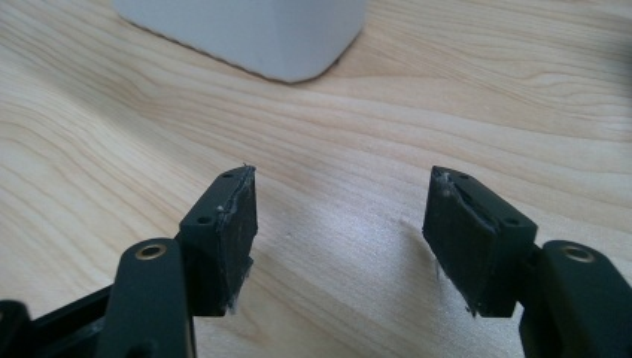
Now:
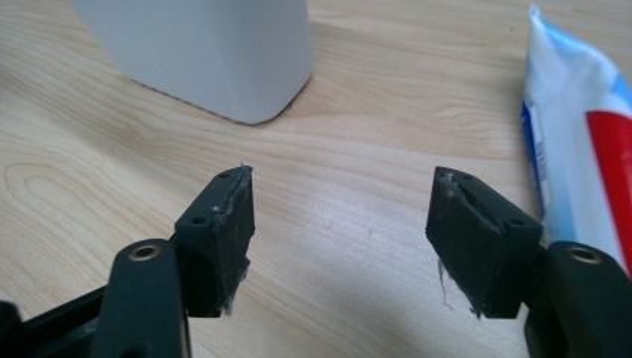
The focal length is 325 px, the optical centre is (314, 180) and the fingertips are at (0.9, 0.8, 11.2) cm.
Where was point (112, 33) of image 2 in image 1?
out of view
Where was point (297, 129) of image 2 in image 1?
[348, 91]
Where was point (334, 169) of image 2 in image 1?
[401, 144]
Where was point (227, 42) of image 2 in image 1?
out of view
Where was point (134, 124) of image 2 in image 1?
[133, 77]
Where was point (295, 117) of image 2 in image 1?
[345, 76]
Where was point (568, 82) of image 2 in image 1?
out of view
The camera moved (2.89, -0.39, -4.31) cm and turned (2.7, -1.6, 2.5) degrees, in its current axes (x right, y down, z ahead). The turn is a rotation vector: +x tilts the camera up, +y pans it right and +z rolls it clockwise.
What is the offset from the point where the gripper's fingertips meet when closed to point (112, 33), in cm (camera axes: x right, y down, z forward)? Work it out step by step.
Same point in image 1: out of view, so can't triangulate
Depth ≈ 19.0 cm
Right of the camera ≈ -12.0 cm
Down from the camera ≈ -8.7 cm
From the fingertips = (right, down, depth) − fingertips = (-12.0, -8.7, 19.0) − (0.9, 0.8, 11.2) = (-12.9, -9.5, 7.8) cm
Would closing now pinch that exact spot? no
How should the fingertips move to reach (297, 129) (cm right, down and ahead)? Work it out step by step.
Same point in image 1: (348, 91)
Lens distortion: small
With the camera's turn undone = (348, 91) rotated by (-2.7, 1.6, -2.5) degrees = (353, 105)
Parallax in x = 353 − 297 = 56 px
Pixels from centre = 353 − 314 = 39 px
Depth = (focal length × move right − pixels from centre × move ahead) ÷ parallax = (325 × 2.89 − 39 × (-4.31)) ÷ 56 = (939.25 − (-168.09)) ÷ 56 = 1107.34 ÷ 56 = 19.8 cm
Right of the camera = (x − centre x) × depth ÷ focal length = (297 − 314) × 19.8 ÷ 325 = -1.0 cm
Down from the camera = (y − centre y) × depth ÷ focal length = (129 − 180) × 19.8 ÷ 325 = -3.1 cm
From the fingertips = (right, down, depth) − fingertips = (-1.0, -3.1, 19.8) − (0.9, 0.8, 11.2) = (-1.9, -3.9, 8.6) cm
Would closing now pinch that exact spot? no
